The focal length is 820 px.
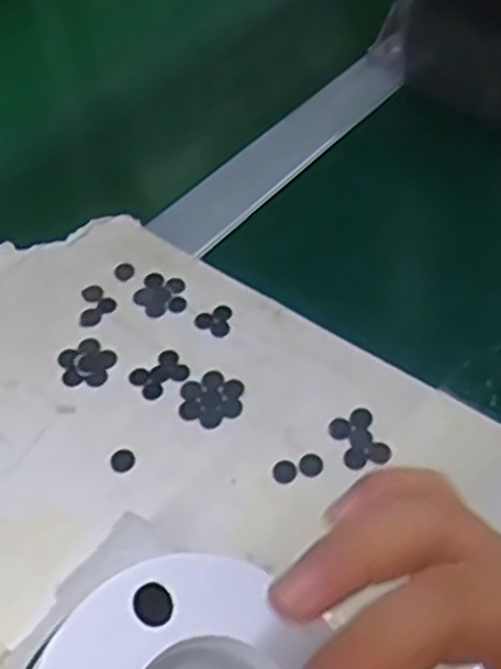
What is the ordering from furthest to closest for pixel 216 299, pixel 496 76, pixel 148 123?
pixel 148 123 > pixel 496 76 > pixel 216 299

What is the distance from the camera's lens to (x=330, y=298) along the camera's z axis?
612mm

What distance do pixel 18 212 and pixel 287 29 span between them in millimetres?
899

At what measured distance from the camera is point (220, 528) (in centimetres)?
34.6

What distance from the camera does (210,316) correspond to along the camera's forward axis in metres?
0.42

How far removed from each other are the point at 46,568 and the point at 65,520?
0.02 metres

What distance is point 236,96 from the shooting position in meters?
1.97

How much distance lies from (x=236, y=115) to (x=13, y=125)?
0.96 m

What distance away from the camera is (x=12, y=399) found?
0.39m

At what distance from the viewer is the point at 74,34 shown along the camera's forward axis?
2.972 ft

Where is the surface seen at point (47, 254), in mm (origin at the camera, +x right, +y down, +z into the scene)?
(-107, -43, 442)

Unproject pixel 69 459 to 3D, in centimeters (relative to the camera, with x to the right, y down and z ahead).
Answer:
(-7.7, 5.3, 37.0)

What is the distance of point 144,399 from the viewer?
38.8cm

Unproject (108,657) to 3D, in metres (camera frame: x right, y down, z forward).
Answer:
(-0.030, 0.069, 0.190)

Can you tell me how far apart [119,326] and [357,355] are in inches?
4.67

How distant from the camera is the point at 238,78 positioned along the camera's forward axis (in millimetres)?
1911

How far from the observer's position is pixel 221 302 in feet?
1.38

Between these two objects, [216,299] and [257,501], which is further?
[216,299]

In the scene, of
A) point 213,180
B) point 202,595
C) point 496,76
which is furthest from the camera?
point 213,180

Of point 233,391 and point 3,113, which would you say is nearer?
point 233,391

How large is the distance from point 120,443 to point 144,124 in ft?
5.79

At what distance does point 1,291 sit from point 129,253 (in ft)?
0.22

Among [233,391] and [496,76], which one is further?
[496,76]
